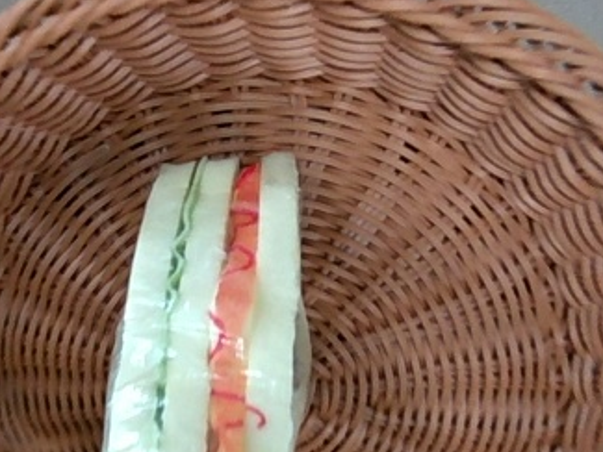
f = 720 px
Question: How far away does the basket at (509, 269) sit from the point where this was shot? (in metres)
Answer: 0.258 metres

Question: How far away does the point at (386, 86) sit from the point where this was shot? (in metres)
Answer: 0.239 metres

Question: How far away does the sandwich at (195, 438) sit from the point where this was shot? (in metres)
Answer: 0.173 metres

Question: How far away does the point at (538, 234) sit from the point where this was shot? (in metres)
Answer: 0.253 metres

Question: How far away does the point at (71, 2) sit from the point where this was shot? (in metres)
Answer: 0.201 metres

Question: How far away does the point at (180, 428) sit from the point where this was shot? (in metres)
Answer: 0.174 metres

